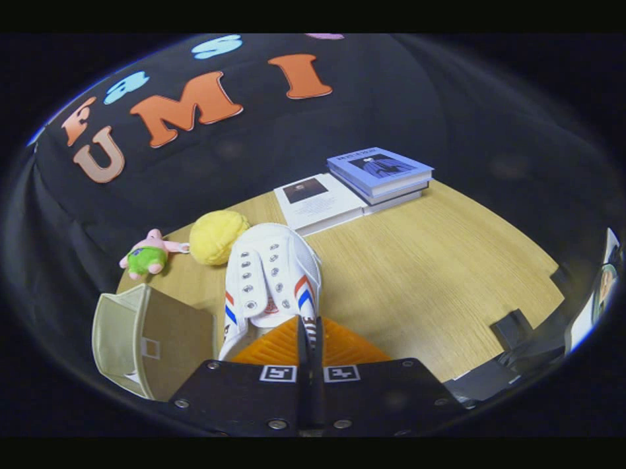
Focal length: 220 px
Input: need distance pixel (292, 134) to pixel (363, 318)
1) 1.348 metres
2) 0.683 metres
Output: 2
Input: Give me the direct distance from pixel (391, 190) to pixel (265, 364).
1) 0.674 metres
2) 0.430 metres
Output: 2
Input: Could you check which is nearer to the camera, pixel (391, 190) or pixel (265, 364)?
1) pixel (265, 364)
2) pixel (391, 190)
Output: 1
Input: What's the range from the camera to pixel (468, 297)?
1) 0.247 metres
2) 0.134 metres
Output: 1
